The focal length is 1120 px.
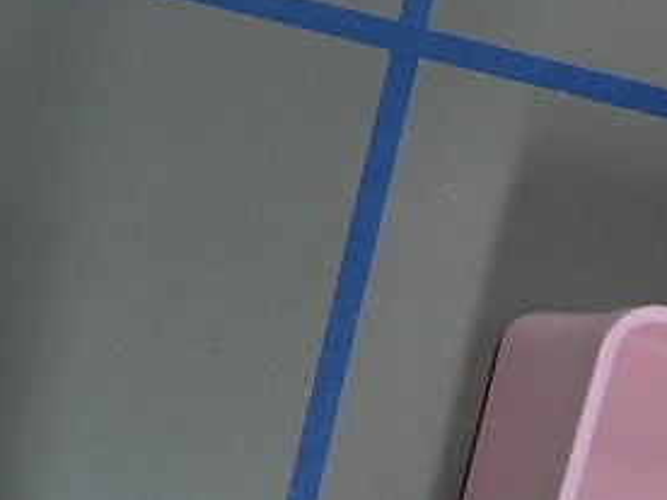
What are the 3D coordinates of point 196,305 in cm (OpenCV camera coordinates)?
(-4.5, 1.8, 37.0)

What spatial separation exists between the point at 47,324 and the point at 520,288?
0.524 ft

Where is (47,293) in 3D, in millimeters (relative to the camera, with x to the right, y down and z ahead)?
(-94, 14, 362)

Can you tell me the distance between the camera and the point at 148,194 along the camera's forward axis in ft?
1.20

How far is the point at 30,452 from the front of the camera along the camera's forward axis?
0.36 m

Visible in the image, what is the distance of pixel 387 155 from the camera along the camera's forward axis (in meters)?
0.38

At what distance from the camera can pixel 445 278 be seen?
0.38 metres

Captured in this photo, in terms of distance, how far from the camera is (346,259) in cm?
37.8

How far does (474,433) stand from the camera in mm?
387

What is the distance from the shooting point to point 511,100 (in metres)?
0.39

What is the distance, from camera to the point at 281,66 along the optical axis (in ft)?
1.22

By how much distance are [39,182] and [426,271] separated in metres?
0.13

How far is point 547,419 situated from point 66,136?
174 mm

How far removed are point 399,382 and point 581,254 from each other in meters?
0.08

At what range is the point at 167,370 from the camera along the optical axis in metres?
0.37

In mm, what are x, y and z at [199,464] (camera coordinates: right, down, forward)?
(-45, 71, 372)

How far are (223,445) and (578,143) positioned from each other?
0.16 m

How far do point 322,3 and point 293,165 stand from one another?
0.182 feet
